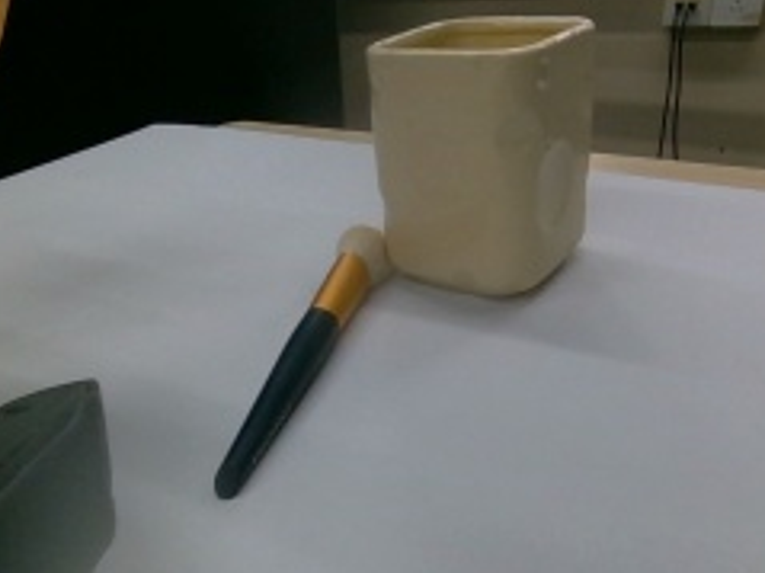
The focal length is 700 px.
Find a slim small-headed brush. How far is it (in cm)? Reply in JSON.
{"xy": [363, 270], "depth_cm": 32.9}
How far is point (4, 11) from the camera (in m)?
0.24
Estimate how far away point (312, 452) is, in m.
0.24
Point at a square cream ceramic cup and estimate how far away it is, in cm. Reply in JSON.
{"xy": [481, 78], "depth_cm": 26.5}
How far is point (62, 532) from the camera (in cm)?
7.7
